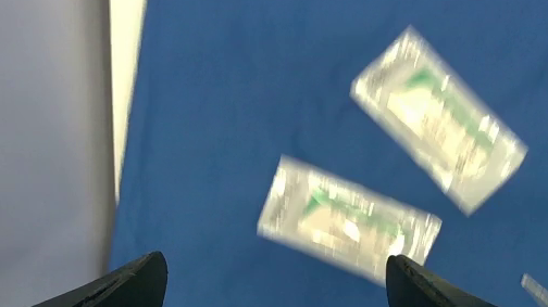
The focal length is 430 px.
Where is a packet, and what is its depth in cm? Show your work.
Location: (319, 214)
Edges: (269, 193), (425, 257)
Span in pixels = sqrt((425 - 269)^2 + (257 - 193)^2) = 169 px
Physical span ≈ 12.9 cm
Depth = focal length * physical span / span in pixels = 430 * 12.9 / 169 = 32.8 cm
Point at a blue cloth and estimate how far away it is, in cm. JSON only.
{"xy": [261, 36], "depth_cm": 33.6}
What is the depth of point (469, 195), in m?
0.319
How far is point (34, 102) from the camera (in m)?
0.307
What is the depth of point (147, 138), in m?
0.355
